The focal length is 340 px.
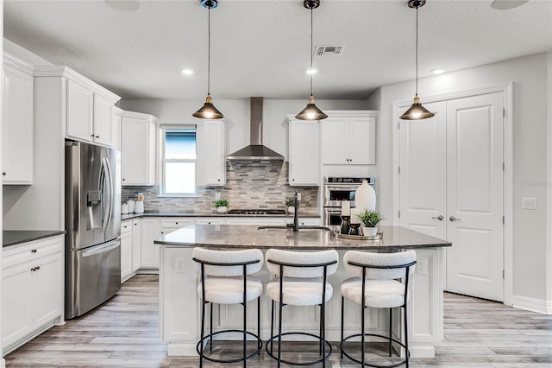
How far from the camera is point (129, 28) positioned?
3.10m

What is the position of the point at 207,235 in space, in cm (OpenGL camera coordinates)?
(-58, -44, -286)

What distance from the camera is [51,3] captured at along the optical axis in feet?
8.74

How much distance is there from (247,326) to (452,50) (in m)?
3.45

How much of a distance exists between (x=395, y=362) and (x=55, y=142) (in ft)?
11.7

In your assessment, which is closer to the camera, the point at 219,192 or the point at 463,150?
the point at 463,150

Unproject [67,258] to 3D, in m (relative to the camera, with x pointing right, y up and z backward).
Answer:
(-2.01, -0.72, -3.23)

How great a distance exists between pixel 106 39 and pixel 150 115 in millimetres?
2039

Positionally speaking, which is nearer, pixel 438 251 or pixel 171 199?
pixel 438 251

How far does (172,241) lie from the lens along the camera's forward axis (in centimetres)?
254

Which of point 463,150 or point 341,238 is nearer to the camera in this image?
point 341,238

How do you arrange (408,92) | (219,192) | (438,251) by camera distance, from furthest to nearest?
(219,192) > (408,92) > (438,251)

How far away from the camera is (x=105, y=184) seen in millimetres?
3664

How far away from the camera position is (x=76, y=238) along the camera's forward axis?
10.7 ft

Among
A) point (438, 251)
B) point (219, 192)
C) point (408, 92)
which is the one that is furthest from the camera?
point (219, 192)

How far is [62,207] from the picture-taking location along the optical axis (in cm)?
321

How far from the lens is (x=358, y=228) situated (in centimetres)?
280

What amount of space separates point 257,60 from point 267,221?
226 centimetres

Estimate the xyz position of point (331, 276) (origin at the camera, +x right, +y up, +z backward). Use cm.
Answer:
(46, -76, -276)

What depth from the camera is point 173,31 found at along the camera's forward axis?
3.15 m

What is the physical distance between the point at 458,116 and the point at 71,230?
14.9 feet

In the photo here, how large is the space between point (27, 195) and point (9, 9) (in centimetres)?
161

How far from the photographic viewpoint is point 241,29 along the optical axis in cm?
311
